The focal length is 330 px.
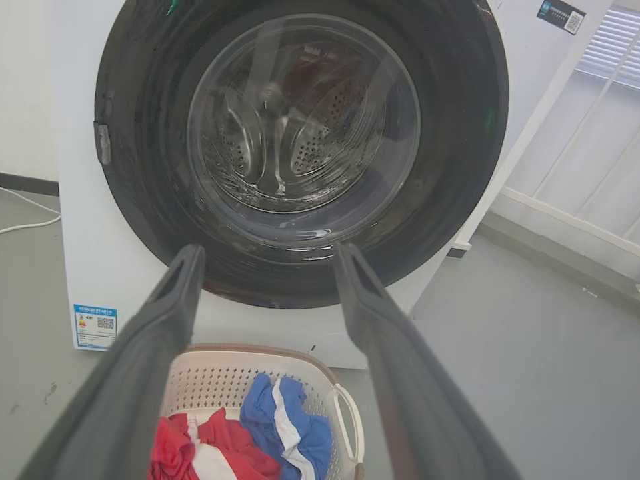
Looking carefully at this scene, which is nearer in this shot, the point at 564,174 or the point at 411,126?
the point at 411,126

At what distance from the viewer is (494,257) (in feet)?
5.183

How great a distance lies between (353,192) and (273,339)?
0.316m

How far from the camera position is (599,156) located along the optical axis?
1596mm

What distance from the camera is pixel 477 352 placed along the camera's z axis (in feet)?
3.185

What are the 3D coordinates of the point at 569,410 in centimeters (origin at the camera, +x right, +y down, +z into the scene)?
(63.7, 43.7, 89.6)

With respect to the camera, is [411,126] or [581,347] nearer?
[411,126]

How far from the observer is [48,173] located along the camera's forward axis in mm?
887

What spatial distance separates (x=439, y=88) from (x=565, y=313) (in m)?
1.294

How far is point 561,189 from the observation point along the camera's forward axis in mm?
1718

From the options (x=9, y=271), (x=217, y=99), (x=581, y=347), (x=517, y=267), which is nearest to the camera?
(x=217, y=99)

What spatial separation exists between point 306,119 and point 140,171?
22.8cm

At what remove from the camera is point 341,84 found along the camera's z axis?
1.374ft

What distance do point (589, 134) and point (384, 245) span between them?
165.7 cm

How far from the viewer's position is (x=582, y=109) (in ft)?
5.166

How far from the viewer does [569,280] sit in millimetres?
1604

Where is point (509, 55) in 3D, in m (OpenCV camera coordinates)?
(0.232, -0.229, 0.418)
